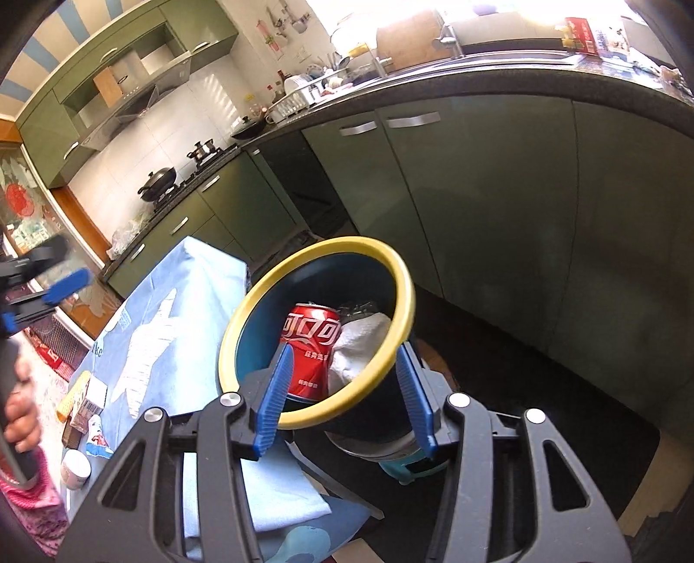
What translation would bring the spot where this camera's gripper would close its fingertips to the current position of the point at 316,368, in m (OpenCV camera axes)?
(-0.031, 0.056, 0.151)

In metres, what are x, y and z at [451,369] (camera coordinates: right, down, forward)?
(0.338, 0.269, 0.761)

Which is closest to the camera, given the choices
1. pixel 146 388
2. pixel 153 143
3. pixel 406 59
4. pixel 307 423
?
pixel 307 423

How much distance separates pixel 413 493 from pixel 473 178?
2.584 feet

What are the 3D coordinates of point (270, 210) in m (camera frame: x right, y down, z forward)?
(-0.490, -0.490, 1.699)

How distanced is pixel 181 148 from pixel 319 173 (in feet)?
4.86

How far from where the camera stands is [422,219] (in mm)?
664

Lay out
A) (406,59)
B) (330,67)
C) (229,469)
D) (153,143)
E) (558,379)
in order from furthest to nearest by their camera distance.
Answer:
(153,143), (330,67), (406,59), (558,379), (229,469)

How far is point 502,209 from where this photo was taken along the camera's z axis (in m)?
0.42

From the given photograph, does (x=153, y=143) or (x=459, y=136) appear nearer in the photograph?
(x=459, y=136)

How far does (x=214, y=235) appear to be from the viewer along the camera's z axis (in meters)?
1.55

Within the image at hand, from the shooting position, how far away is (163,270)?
1.534ft

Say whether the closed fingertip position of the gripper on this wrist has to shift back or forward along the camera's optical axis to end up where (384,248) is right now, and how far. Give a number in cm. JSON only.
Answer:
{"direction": "forward", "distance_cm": 14.6}

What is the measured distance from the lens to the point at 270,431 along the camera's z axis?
2.99 inches

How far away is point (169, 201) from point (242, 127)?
69.5cm

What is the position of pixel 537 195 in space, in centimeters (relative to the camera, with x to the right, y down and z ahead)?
(31.3, -14.2, 33.2)

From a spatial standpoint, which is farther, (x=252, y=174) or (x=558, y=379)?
(x=252, y=174)

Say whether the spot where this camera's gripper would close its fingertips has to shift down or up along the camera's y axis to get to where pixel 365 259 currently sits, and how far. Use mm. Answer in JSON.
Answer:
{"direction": "up", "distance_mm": 65}

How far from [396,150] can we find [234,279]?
0.44 metres

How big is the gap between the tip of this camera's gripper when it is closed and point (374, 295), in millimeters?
210

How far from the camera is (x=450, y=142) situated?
0.40 m

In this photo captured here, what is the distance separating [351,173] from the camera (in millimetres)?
762

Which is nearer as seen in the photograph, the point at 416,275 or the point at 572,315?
the point at 572,315

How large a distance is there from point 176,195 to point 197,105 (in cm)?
87.1

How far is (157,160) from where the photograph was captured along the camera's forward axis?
1.52 metres

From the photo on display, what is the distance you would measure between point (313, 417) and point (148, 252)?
5.582 ft

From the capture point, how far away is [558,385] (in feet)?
1.76
